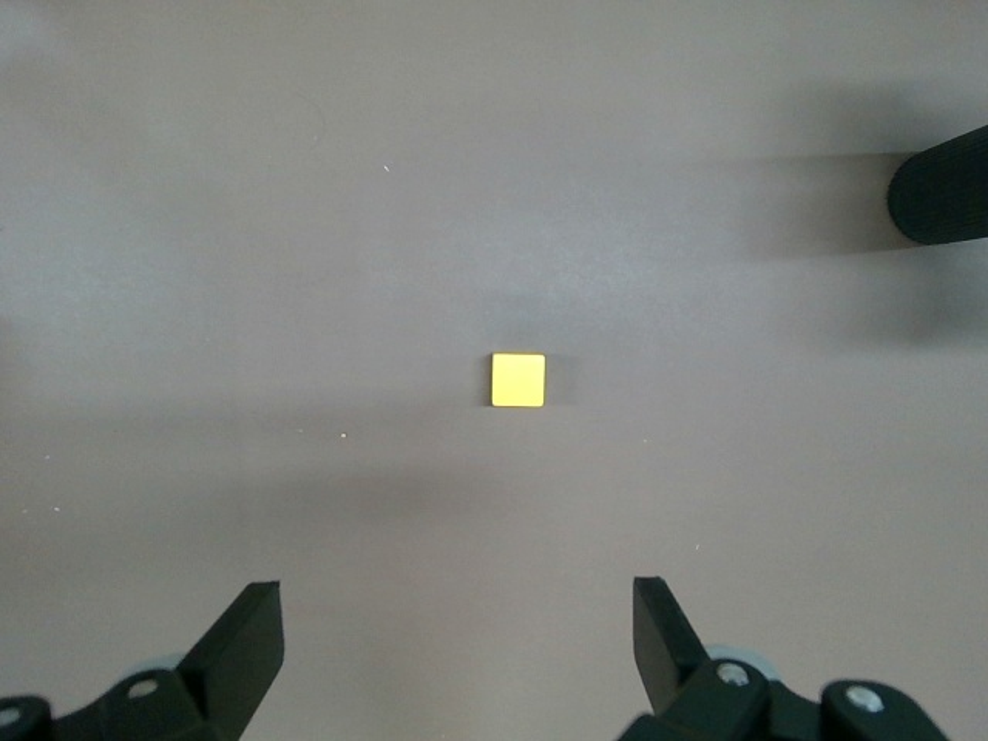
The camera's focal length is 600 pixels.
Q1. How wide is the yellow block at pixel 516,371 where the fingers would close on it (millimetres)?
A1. 48 millimetres

